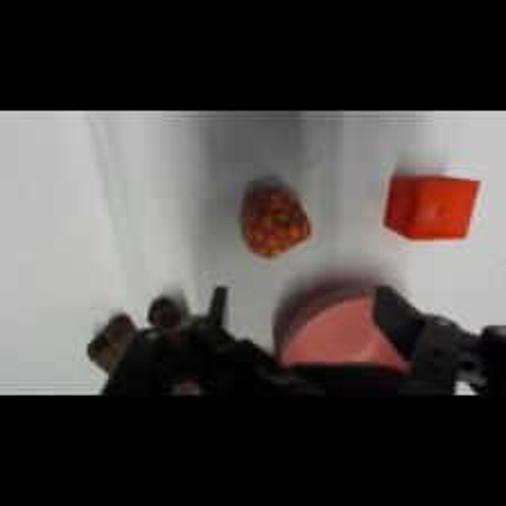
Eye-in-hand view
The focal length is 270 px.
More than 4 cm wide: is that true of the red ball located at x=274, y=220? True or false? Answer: True
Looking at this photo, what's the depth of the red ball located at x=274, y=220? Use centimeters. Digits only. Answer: 25.4
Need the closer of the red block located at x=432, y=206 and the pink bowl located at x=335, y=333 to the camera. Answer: red block
